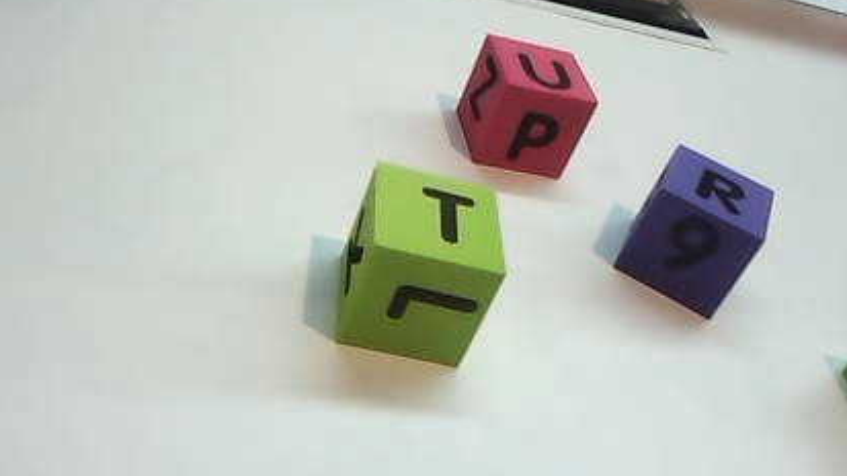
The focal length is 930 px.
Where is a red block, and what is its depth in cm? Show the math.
Pixel: (530, 99)
Endpoints: (464, 93), (588, 122)
Size in the image = √((588 − 464)² + (122 − 93)²) = 127 px
Physical size ≈ 6.9 cm
Distance from the camera = focal length × physical size ÷ size in the image = 930 × 6.9 ÷ 127 = 50.5 cm
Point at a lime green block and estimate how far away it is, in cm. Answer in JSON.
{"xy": [425, 253], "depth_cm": 32.4}
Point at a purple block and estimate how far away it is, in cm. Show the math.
Pixel: (702, 222)
Endpoints: (665, 292), (731, 170)
Size in the image = √((731 − 665)² + (292 − 170)²) = 139 px
Physical size ≈ 6.8 cm
Distance from the camera = focal length × physical size ÷ size in the image = 930 × 6.8 ÷ 139 = 45.5 cm
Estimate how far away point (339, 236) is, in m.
0.396
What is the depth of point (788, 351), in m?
0.436
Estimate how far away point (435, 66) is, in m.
0.551
